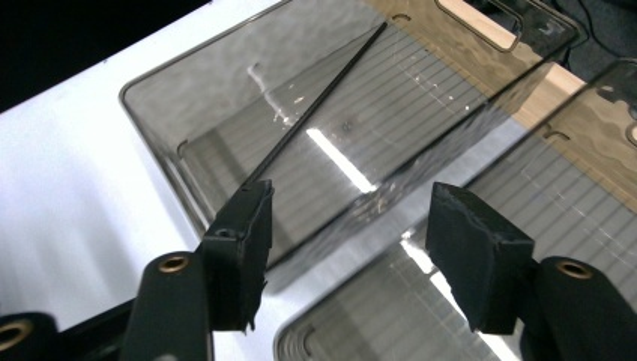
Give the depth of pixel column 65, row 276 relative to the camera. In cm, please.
24.7 cm
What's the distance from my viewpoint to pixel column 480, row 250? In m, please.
0.073 m
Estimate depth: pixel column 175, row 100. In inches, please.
9.7 in
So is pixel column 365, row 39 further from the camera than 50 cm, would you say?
no
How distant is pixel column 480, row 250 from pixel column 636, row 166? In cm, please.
24.1 cm
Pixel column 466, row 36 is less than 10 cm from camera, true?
no
